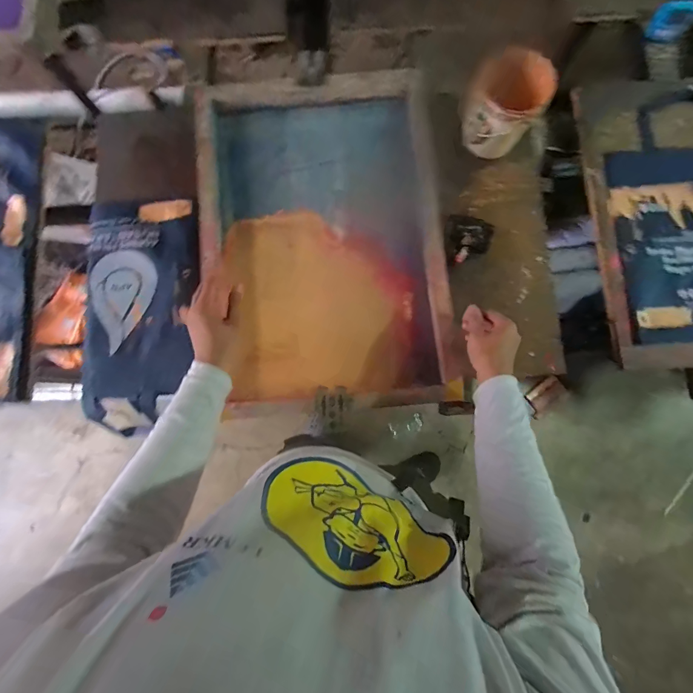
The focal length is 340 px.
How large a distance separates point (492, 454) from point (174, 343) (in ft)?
1.87

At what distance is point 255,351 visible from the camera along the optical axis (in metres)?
0.65

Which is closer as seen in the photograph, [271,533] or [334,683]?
[334,683]

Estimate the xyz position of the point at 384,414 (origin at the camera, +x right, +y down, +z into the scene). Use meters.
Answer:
(0.167, 0.300, 1.483)

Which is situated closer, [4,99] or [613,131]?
[613,131]

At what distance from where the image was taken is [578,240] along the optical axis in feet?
4.35

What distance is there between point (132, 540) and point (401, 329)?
0.50 metres

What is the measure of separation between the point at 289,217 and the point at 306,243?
69mm

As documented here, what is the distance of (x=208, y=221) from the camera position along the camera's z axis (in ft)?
2.12

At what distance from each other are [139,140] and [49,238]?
933 mm

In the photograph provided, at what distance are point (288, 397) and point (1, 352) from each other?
545mm

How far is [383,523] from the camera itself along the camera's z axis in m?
0.38

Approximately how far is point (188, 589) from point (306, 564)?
8.6cm

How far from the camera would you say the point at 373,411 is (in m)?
1.49

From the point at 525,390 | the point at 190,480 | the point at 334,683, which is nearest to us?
the point at 334,683

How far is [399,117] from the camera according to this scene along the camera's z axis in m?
0.70

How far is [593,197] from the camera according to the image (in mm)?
684

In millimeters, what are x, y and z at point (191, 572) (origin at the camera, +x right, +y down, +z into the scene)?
(-105, 154, 230)

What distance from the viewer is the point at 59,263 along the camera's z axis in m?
1.36

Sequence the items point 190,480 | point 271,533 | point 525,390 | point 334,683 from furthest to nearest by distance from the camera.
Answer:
1. point 525,390
2. point 190,480
3. point 271,533
4. point 334,683

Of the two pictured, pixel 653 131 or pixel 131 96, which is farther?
pixel 131 96

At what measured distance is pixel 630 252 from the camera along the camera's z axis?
26.17 inches

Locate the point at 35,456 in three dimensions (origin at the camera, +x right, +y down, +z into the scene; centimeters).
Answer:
(-139.4, 49.3, 151.1)
